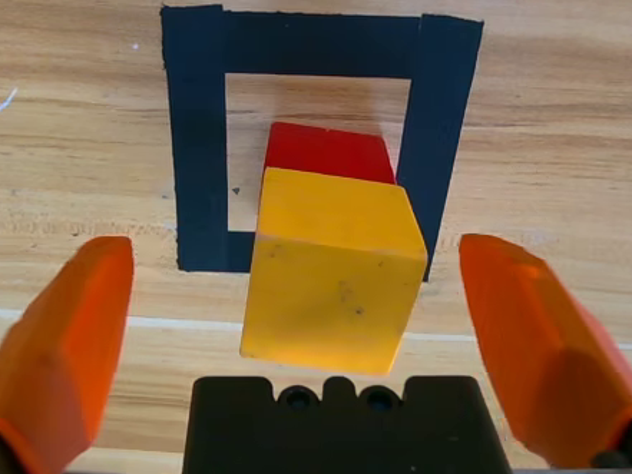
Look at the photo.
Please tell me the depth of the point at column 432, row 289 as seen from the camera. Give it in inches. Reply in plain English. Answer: In camera coordinates, the point at column 432, row 289 has a depth of 9.3in.
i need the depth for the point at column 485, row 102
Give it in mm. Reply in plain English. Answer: Looking through the camera, the point at column 485, row 102 is about 194mm away.
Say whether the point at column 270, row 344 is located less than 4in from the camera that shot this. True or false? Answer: false
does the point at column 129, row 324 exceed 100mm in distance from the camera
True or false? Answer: true
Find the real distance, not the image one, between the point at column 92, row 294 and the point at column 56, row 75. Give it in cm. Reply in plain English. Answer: The straight-line distance between the point at column 92, row 294 and the point at column 56, row 75 is 10.8cm.
